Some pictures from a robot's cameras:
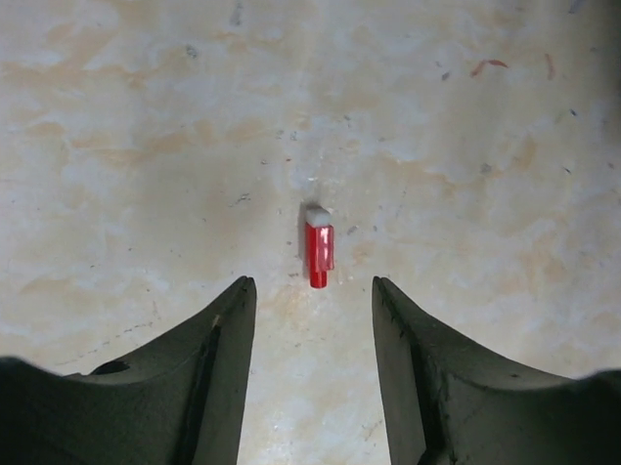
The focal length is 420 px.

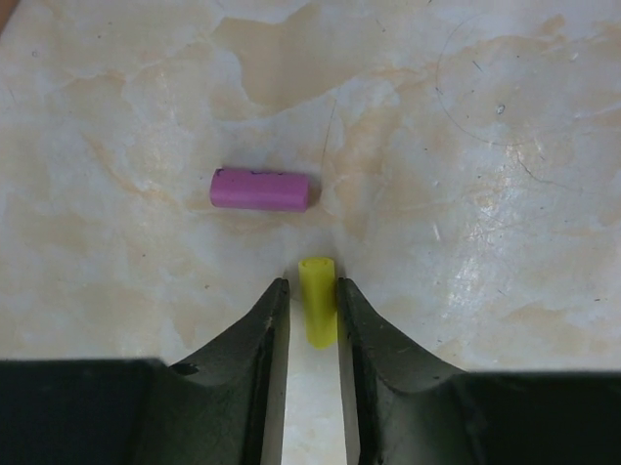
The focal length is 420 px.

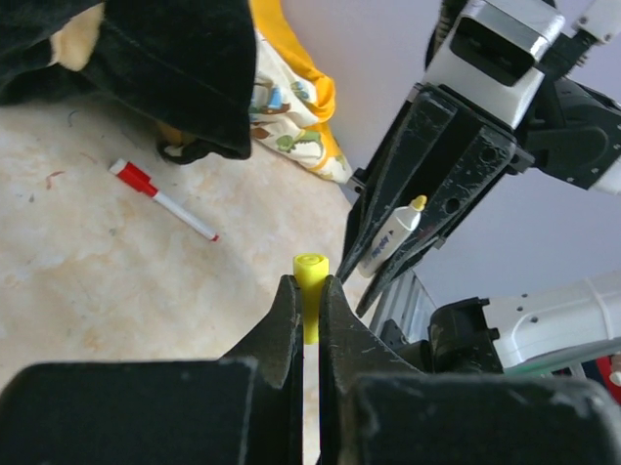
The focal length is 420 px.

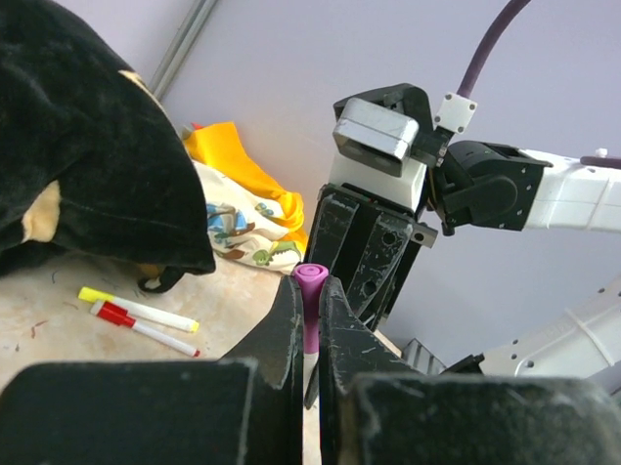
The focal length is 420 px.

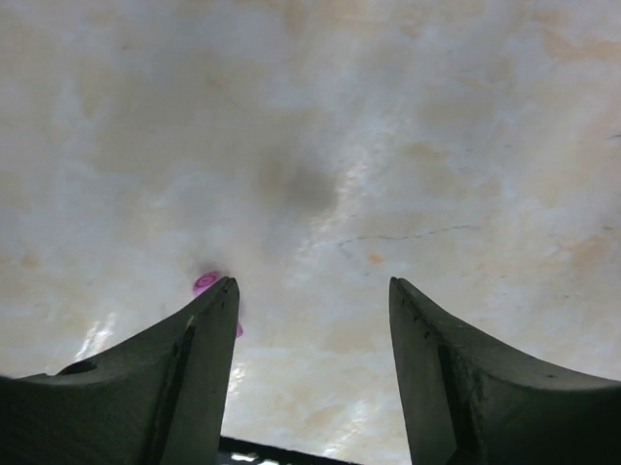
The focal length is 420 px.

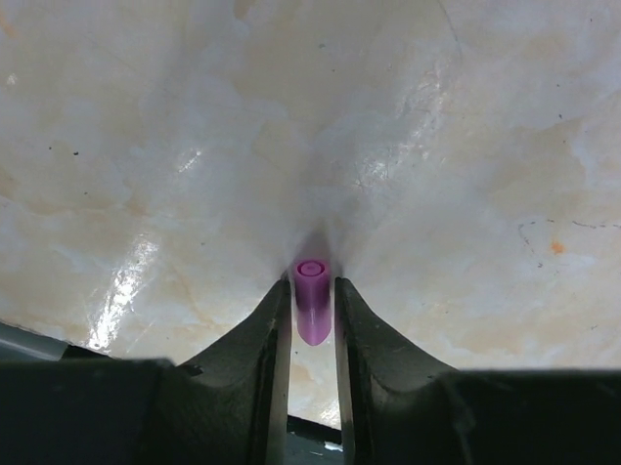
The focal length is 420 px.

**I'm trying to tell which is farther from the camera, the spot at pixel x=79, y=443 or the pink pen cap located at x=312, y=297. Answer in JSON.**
{"value": "pink pen cap located at x=312, y=297"}

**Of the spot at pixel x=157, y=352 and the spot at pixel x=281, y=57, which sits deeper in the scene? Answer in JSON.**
{"value": "spot at pixel x=157, y=352"}

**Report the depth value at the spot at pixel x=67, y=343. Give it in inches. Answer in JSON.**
{"value_in": 6.3}

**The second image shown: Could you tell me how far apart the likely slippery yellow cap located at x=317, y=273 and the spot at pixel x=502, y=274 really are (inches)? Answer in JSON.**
{"value_in": 2.5}

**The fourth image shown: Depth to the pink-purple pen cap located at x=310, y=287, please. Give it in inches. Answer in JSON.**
{"value_in": 5.2}

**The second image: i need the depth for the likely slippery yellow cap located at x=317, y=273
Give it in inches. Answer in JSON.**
{"value_in": 5.6}

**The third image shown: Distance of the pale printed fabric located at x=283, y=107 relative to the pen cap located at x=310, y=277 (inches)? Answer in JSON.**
{"value_in": 16.6}

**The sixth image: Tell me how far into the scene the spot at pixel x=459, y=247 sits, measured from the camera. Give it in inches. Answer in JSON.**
{"value_in": 5.8}

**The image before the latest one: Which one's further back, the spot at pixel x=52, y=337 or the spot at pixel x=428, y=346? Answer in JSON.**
{"value": "spot at pixel x=52, y=337"}

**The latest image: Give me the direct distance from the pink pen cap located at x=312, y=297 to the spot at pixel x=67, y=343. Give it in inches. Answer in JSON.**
{"value_in": 3.8}

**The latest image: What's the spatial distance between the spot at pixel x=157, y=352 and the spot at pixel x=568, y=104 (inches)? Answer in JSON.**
{"value_in": 6.5}

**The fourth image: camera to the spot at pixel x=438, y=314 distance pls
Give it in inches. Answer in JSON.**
{"value_in": 30.9}

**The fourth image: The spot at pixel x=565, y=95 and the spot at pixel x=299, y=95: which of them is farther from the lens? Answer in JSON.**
{"value": "spot at pixel x=299, y=95"}

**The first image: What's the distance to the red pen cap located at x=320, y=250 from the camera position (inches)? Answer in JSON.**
{"value_in": 8.4}

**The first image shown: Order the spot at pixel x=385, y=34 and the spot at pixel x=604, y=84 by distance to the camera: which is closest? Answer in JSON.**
{"value": "spot at pixel x=385, y=34"}

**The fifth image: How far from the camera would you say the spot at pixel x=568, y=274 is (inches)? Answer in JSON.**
{"value_in": 8.8}

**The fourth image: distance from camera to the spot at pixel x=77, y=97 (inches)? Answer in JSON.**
{"value_in": 12.8}

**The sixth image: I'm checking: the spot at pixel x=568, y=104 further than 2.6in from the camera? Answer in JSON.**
{"value": true}

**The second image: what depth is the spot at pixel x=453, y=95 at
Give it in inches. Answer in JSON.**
{"value_in": 5.1}

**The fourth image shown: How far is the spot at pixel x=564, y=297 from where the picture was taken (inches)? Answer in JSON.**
{"value_in": 27.9}

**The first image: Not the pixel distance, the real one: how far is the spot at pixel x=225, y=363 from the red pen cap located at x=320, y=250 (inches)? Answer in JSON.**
{"value_in": 4.7}

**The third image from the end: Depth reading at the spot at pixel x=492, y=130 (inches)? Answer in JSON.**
{"value_in": 27.1}

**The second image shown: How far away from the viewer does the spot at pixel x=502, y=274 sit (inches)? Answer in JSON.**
{"value_in": 5.8}

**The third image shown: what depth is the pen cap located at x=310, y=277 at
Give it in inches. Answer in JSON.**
{"value_in": 5.4}

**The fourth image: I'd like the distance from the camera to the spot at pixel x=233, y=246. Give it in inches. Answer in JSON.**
{"value_in": 23.6}

